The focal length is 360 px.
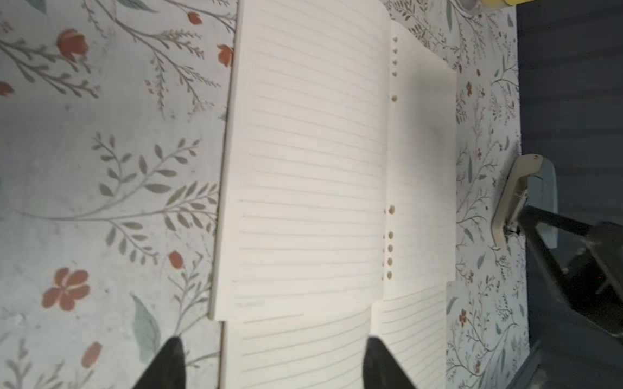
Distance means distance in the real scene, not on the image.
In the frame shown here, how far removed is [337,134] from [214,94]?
0.309 feet

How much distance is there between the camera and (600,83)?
59.9 cm

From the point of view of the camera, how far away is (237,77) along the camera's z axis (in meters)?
0.20

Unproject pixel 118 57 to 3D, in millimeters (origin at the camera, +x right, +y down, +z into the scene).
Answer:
(-86, -58, 150)

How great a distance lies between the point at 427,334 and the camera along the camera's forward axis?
376mm

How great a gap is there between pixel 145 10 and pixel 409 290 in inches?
11.41

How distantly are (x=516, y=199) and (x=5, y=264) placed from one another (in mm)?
568

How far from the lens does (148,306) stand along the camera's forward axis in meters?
0.17

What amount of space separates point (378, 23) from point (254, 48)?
13.1 centimetres

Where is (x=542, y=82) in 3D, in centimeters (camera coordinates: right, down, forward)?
(38.7, -18.2, 64.6)

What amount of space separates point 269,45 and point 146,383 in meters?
0.17

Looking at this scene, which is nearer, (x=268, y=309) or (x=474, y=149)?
(x=268, y=309)

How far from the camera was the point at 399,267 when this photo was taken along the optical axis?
32.0 centimetres

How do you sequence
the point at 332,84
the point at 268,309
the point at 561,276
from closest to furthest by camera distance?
1. the point at 268,309
2. the point at 332,84
3. the point at 561,276

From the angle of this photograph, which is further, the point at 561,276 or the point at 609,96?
the point at 609,96

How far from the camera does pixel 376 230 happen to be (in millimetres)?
291

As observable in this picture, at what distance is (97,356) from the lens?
0.508 feet

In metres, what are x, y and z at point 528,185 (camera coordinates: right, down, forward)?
(0.298, -0.016, 0.546)

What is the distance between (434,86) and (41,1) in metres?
0.33

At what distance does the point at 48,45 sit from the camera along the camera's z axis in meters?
0.13

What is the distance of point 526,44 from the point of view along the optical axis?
65.3 centimetres

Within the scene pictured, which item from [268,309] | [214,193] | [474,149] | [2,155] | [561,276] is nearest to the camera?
[2,155]
